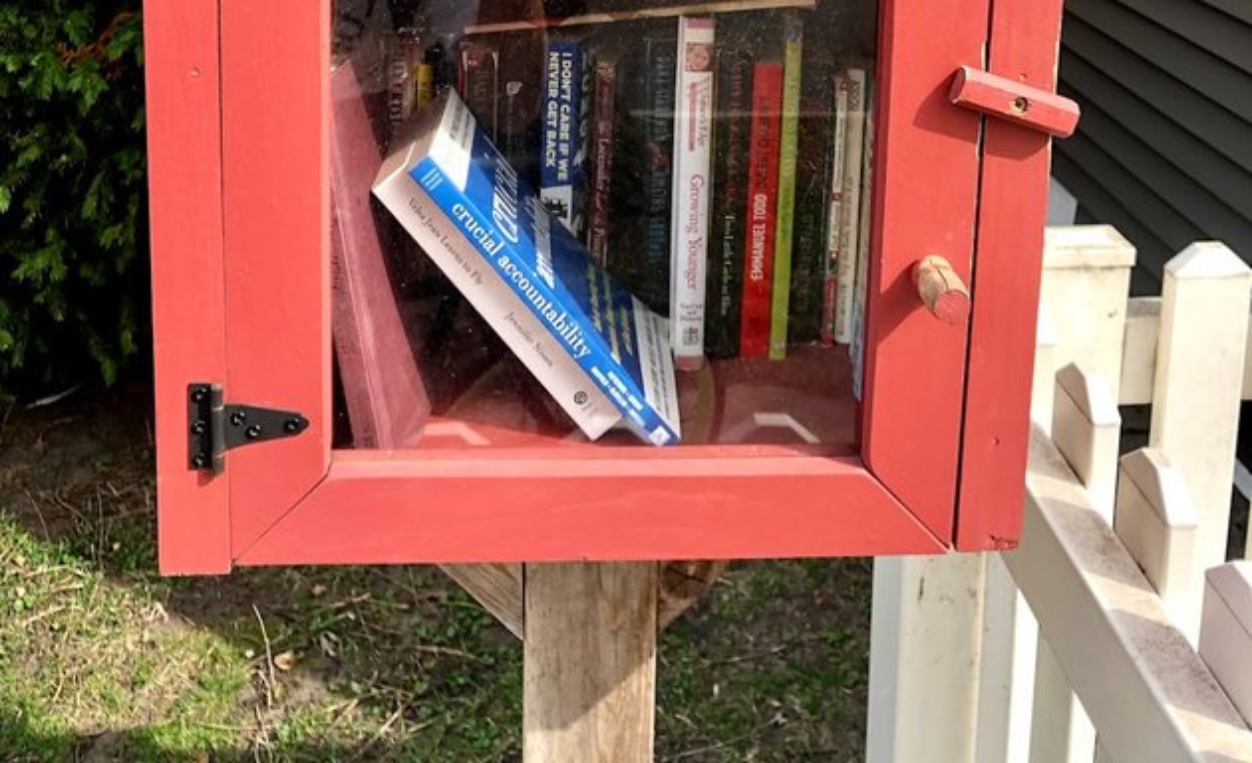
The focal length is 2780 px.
<question>The red book spine near (762, 207) less wide than 0.02 feet? Answer in JSON.</question>
<answer>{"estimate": false}</answer>
<question>The book spine near (690, 191) less wide than 0.03 feet? Answer in JSON.</question>
<answer>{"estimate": false}</answer>
